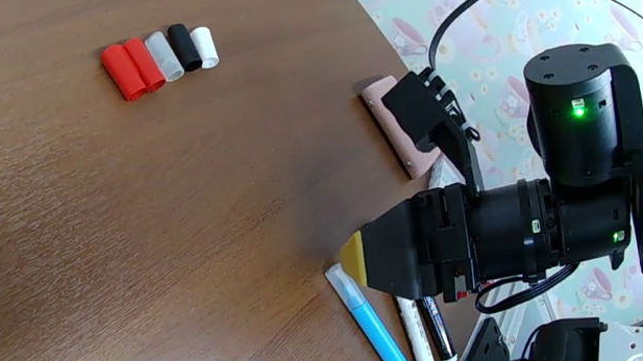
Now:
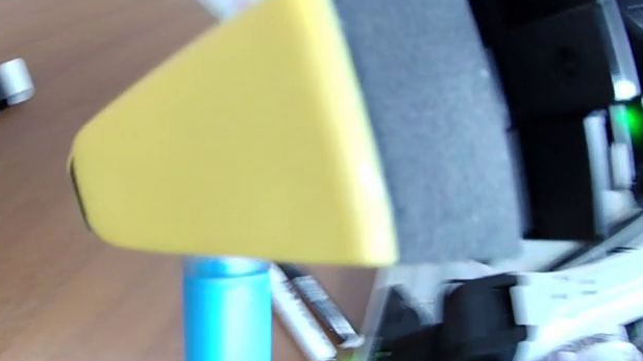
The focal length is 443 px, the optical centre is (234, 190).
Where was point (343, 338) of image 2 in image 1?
[442, 353]
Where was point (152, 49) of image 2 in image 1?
[322, 49]
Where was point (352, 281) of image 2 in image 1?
[455, 304]
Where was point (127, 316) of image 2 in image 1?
[275, 288]
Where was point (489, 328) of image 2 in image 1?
out of view
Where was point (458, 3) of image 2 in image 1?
moved
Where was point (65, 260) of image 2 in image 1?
[230, 224]
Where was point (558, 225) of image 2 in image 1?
moved
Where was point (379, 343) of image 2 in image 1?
out of view
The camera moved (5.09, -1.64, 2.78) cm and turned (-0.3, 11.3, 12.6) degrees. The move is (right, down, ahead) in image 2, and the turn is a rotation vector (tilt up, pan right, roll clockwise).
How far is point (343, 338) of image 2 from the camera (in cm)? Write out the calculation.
In image 1: (442, 353)
Lens distortion: too large to triangulate
Depth ≈ 35.4 cm
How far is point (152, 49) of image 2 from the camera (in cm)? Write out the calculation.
In image 1: (322, 49)
Lens distortion: too large to triangulate
Depth ≈ 40.7 cm
